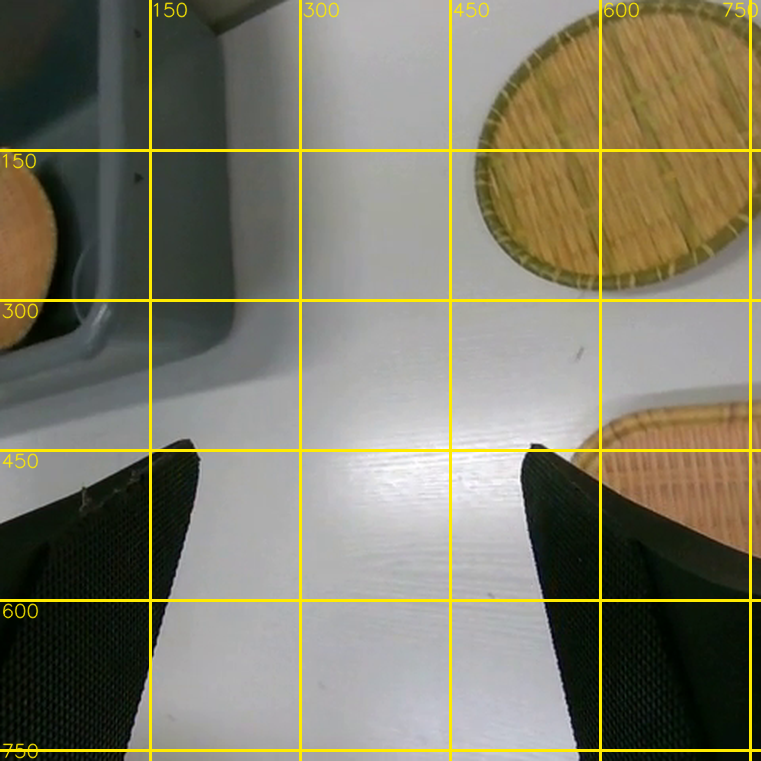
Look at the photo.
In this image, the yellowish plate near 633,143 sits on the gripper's right.
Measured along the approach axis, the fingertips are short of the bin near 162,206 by 30.3 centimeters.
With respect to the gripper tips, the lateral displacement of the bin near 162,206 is 15.7 centimeters to the left.
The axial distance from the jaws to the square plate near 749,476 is 8.3 centimeters.
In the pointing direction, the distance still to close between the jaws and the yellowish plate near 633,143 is 26.4 centimeters.
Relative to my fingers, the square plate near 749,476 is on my right.
